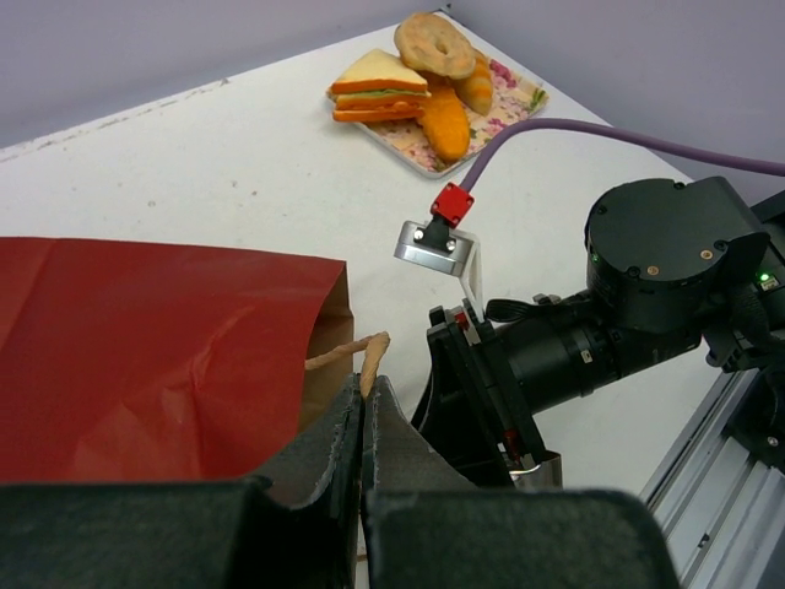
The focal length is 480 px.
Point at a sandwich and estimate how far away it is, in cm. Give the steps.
Pixel: (377, 88)
Edge pixels: (328, 89), (426, 80)
Apparent size = √((426 - 328)² + (89 - 80)²) = 98 px
Actual size ≈ 12.1 cm
Distance from the camera = focal length · actual size / apparent size = 480 · 12.1 / 98 = 59.3 cm
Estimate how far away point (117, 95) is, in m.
0.594
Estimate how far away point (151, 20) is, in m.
0.563
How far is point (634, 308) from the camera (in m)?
0.221
